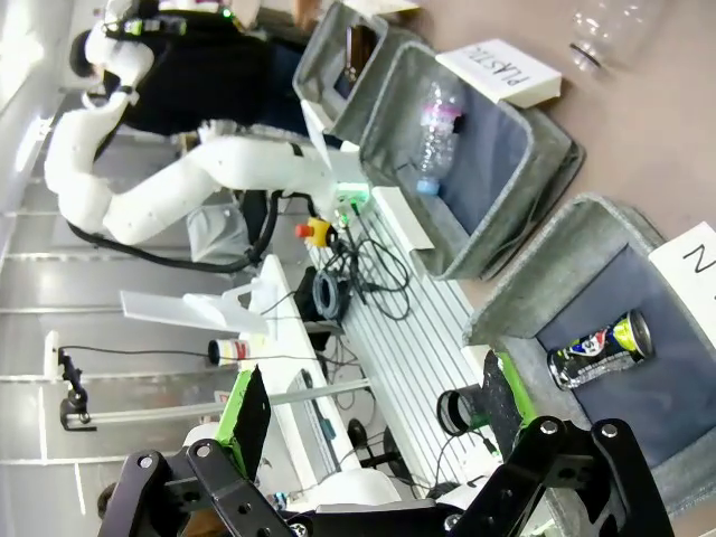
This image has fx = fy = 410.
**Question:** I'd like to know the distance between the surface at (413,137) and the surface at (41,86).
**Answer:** 196.9 inches.

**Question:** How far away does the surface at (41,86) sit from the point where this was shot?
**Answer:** 130.2 inches.

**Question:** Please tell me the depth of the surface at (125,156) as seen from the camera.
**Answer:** 163.4 inches.

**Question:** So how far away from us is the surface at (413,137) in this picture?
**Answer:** 24.4 inches.

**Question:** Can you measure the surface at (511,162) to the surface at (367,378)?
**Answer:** 27.4 inches.

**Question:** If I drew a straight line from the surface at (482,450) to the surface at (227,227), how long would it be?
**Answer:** 96.5 inches.

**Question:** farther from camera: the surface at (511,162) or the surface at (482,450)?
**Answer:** The surface at (482,450).

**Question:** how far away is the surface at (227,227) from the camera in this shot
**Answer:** 108.5 inches.

